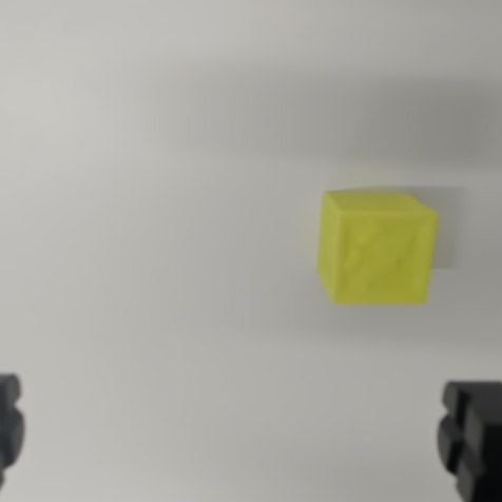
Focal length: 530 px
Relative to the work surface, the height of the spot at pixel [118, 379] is 0 centimeters.
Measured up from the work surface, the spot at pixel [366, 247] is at 5 centimeters.
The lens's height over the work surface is 34 centimeters.
